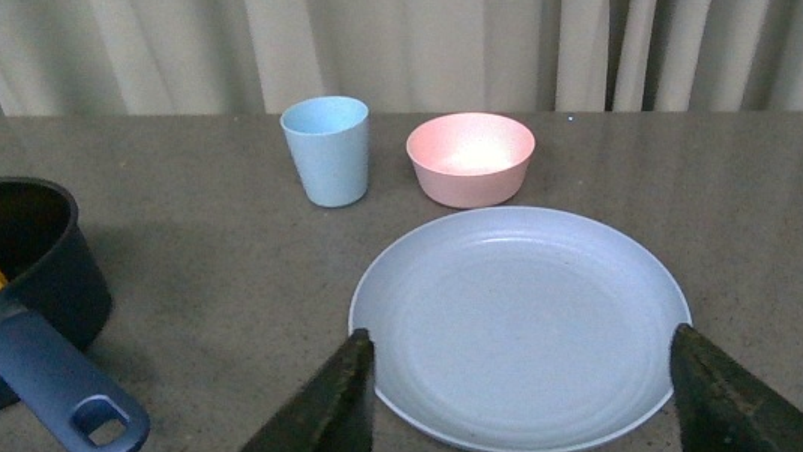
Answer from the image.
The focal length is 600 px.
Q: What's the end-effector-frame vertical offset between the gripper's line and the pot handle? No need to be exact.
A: down 13 centimeters
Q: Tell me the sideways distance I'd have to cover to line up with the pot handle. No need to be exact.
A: left 19 centimeters
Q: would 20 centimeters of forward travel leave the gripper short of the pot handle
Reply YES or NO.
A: NO
